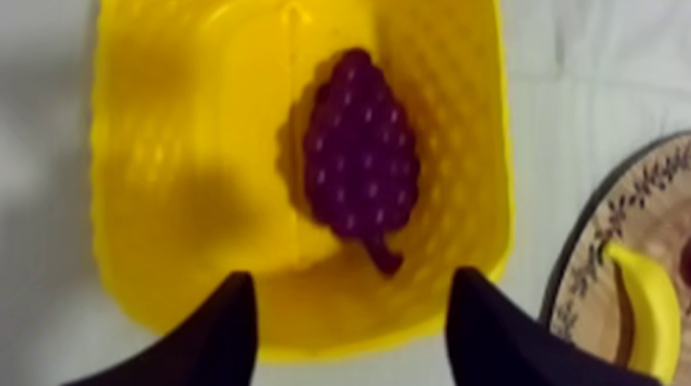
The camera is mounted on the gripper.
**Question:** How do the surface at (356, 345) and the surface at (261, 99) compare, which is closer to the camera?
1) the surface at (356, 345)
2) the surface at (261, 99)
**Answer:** 1

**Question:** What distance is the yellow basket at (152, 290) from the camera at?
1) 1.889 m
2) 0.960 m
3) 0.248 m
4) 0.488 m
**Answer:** 3

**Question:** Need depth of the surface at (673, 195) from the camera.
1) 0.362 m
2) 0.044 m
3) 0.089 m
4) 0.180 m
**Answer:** 1

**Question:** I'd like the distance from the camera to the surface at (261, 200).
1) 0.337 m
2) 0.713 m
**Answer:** 1

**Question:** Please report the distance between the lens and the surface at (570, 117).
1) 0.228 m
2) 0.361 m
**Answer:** 2

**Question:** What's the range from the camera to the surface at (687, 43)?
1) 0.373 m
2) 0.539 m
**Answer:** 1

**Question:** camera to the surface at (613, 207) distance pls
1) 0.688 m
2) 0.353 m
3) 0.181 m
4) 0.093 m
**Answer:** 2

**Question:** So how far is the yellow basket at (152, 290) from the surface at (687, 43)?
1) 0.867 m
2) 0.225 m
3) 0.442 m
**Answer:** 3

